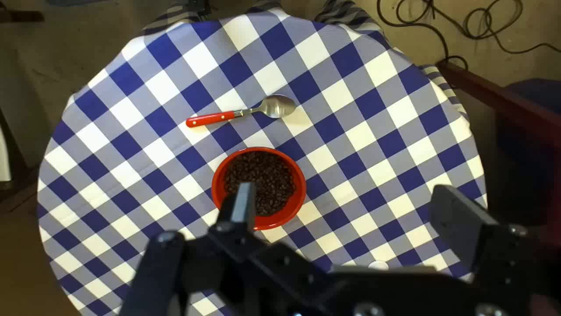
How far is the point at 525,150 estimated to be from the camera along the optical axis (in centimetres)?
128.9

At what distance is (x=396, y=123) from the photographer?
572 mm

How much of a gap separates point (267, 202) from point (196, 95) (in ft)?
0.773

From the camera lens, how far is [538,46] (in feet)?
4.250

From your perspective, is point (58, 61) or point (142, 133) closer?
point (142, 133)

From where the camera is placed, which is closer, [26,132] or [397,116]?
[397,116]

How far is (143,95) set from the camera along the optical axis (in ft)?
1.788

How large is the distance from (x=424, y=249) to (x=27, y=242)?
51.75 inches

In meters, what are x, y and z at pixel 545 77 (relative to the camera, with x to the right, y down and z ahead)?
(1.109, -0.337, 1.347)

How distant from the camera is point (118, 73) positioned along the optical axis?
52.9cm

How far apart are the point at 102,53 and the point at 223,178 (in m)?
0.947

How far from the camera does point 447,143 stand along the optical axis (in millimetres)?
588

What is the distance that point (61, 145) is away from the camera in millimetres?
581

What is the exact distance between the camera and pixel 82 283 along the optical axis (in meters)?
0.710

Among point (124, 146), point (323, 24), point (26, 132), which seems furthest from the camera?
point (26, 132)

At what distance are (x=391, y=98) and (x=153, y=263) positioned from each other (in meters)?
0.531

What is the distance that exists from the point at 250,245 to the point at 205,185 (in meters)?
0.529

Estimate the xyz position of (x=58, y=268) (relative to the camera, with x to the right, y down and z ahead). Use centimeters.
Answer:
(-47.5, 23.8, 69.2)

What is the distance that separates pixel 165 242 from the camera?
0.101m

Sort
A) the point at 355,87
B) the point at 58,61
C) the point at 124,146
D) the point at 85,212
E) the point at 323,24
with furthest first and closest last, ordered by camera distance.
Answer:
the point at 58,61 > the point at 85,212 > the point at 124,146 > the point at 355,87 > the point at 323,24

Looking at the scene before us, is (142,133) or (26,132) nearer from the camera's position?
(142,133)

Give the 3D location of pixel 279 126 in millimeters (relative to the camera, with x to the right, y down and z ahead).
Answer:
(0, -55, 570)

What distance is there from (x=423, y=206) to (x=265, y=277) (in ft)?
2.053
